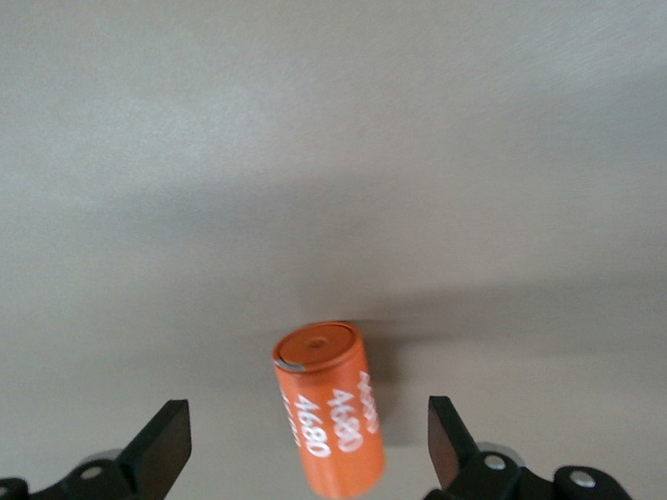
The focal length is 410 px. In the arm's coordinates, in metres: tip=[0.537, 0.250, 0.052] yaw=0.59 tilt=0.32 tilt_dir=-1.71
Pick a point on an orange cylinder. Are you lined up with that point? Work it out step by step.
Orange cylinder: at (320, 364)
Where the gripper would land: (325, 371)
Offset right in the picture ≈ -0.003 m
Offset up in the picture ≈ 0.003 m
Picture right, in the arm's axes = (cos(yaw), sin(yaw)) = (cos(0.59), sin(0.59)) = (0.831, 0.556)
Picture up, in the arm's axes = (-sin(yaw), cos(yaw)) = (-0.556, 0.831)
Move = offset right * picture right + offset up * picture up = -0.003 * (0.831, 0.556) + 0.003 * (-0.556, 0.831) = (-0.004, 0.001) m
New position = tip + move = (0.537, 0.250) + (-0.004, 0.001) = (0.533, 0.251) m
Length of the move = sqrt((-0.004)^2 + 0.001^2) = 0.004 m
Lined up (within 0.02 m)? 0.004 < 0.02, so yes
